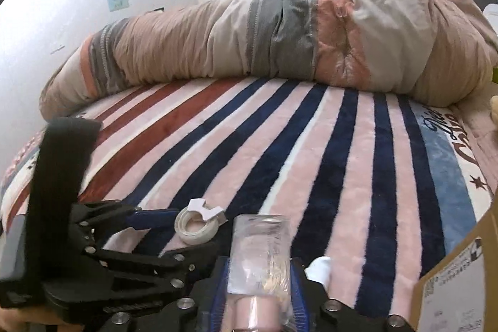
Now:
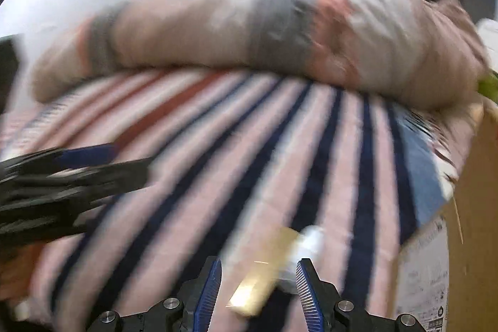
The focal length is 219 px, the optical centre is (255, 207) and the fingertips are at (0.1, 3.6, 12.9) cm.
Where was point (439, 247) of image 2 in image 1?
[473, 283]
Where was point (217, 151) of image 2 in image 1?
[212, 167]
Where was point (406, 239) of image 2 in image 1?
[431, 265]
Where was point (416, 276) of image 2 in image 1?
[442, 316]
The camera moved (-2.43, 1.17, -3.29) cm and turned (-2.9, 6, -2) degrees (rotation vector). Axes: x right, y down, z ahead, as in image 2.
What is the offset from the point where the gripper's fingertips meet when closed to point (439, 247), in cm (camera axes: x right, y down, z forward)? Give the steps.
Same point in image 1: (473, 283)
Lens distortion: too large to triangulate
Depth by eye: about 11.1 cm
Right of the camera: about 12.9 cm
Down from the camera: about 2.8 cm
From the fingertips = (right, down, depth) - fingertips = (12.9, 2.8, 11.1) - (0.1, 3.6, 12.9) = (12.8, -0.8, -1.8) cm
Would closing now pinch that exact spot? no
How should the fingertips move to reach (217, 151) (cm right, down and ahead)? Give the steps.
Same point in image 1: (212, 167)
Lens distortion: small
Without the rotation = (212, 167) rotated by (2.9, -6, 2) degrees = (189, 152)
Parallax in x = 189 - 217 = -28 px
Pixels from centre = 189 - 255 = -66 px
Depth = (focal length * move right - pixels from centre * move ahead) / parallax = (219 * (-2.43) - (-66) * (-3.29)) / (-28) = (-532.17 - 217.14) / (-28) = -749.31 / (-28) = 26.8 cm
Right of the camera: about -4.8 cm
Down from the camera: about -7.1 cm
From the fingertips = (right, down, depth) - fingertips = (-4.8, -7.1, 26.8) - (0.1, 3.6, 12.9) = (-4.9, -10.7, 13.9) cm
Would closing now pinch that exact spot? no
